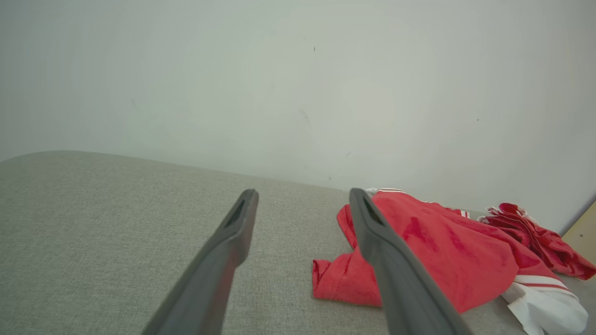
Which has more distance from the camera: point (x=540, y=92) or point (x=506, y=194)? Point (x=506, y=194)
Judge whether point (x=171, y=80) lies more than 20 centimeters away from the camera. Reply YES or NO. YES
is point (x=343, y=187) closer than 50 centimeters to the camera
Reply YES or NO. NO
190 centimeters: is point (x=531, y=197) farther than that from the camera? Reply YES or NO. NO
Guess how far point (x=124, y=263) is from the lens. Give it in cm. 19.5 centimeters
